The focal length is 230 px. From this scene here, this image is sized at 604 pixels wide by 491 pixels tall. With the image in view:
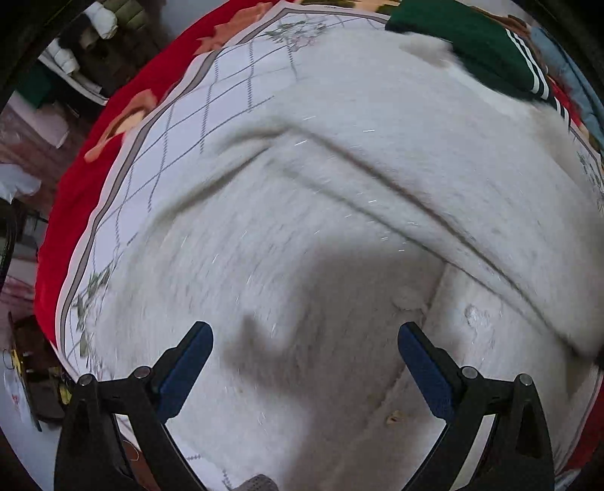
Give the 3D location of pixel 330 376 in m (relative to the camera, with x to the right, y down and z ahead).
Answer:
(0.017, 0.079, 0.137)

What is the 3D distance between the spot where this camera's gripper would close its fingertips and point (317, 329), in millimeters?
21

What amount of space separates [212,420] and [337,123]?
0.268 metres

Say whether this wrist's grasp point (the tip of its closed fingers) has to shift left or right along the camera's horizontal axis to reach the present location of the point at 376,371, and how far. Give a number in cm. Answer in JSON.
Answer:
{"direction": "right", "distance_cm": 4.8}

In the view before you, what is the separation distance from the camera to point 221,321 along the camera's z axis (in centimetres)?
15.5

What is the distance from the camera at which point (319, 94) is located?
189mm

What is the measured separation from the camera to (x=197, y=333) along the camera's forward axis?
9.4cm

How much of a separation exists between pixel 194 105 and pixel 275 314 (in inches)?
10.02

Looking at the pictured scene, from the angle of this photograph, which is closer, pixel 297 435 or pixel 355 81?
pixel 297 435

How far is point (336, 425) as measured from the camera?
4.99 inches

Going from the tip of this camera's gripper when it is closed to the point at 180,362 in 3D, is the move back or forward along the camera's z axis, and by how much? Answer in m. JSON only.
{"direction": "back", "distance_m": 0.058}

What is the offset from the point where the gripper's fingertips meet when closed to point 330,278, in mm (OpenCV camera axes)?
(17, -20, 20)

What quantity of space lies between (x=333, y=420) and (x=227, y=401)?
0.255ft

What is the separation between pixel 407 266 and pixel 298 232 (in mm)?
79

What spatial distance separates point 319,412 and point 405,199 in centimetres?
16.2

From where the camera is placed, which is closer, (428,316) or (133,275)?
(428,316)

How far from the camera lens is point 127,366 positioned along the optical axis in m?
0.154

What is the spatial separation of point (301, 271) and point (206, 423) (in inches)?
5.75

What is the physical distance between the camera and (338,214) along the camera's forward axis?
0.527 ft

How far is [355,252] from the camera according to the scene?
15.2 cm

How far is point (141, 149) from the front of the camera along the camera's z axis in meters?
0.208

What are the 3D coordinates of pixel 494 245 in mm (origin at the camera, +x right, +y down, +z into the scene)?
(149, -8, 136)

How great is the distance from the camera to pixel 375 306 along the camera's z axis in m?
0.142

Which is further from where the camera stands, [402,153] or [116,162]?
[116,162]

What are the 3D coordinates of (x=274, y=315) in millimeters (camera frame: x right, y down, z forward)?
(-20, 40, 151)
